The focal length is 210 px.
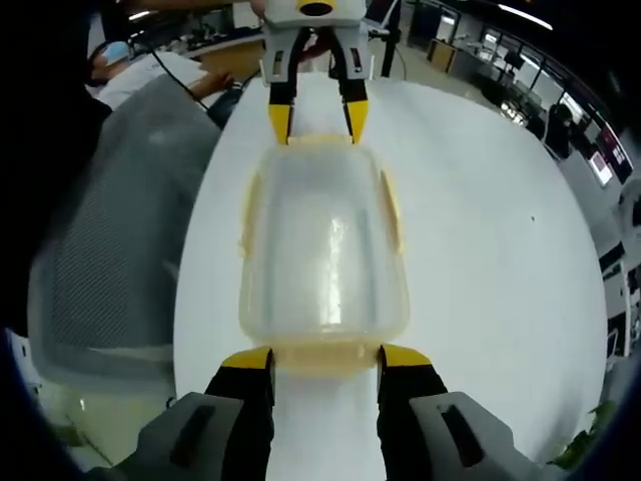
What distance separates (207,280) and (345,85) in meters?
0.242

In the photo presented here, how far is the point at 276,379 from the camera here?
0.168m

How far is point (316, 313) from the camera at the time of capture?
6.31 inches

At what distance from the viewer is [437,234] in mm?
236

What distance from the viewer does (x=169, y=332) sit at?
191 mm

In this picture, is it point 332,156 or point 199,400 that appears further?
point 332,156

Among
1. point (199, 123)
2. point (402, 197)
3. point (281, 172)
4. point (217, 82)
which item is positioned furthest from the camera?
point (217, 82)

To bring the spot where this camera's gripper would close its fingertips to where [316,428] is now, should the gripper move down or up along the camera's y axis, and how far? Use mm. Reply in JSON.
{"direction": "down", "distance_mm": 118}

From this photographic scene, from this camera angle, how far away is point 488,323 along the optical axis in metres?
0.189

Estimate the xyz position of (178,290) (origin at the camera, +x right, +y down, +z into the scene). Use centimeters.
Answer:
(-16.6, 5.0, 19.8)

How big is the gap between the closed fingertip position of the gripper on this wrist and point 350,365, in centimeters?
2.5

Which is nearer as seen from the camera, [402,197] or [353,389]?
[353,389]

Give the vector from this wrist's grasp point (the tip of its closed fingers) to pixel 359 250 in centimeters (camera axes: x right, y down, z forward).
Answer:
(2.1, -5.2, 6.2)

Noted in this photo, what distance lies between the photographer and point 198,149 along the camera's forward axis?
0.938ft

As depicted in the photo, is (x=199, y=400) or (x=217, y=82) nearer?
(x=199, y=400)

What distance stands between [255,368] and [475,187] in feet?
1.236

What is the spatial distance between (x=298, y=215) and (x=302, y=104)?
0.950ft

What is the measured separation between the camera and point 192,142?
0.274 metres

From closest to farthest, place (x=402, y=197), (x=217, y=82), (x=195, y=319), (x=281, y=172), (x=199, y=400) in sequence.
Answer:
(x=199, y=400) < (x=195, y=319) < (x=281, y=172) < (x=402, y=197) < (x=217, y=82)

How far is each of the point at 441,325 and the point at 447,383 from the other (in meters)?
0.068

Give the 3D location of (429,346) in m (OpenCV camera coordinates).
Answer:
(0.109, 0.102, 0.182)

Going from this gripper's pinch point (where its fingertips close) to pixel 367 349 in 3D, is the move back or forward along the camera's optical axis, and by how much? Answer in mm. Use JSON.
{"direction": "back", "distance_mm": 20}

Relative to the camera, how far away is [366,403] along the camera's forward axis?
159 mm

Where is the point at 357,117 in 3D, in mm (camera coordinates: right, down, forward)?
(31, -122, 172)

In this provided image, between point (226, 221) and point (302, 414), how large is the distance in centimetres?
22.6

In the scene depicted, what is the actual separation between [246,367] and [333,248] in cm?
12.8

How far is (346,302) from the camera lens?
166mm
